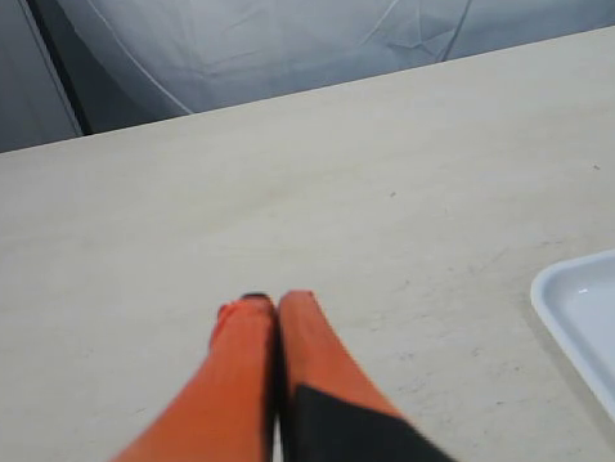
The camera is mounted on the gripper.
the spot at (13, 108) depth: 0.900 m
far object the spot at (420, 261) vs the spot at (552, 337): the spot at (420, 261)
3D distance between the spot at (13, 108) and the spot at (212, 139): 0.423 m
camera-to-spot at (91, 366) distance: 0.409 m
